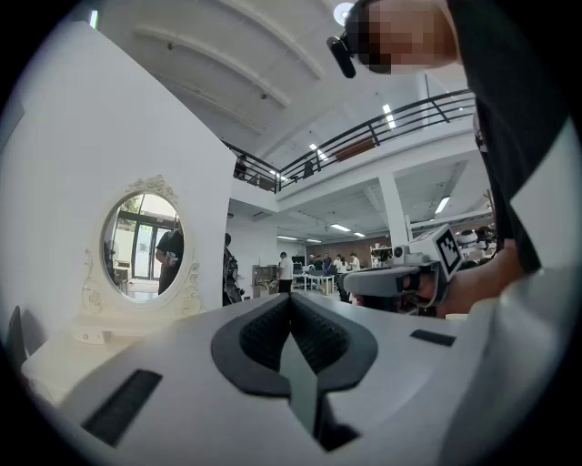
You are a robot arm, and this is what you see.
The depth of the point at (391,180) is 1.666 m.
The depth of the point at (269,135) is 3.997 m.
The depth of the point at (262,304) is 0.087 m.
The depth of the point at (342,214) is 3.956 m.
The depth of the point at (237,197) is 2.758 m.
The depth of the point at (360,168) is 2.043 m.
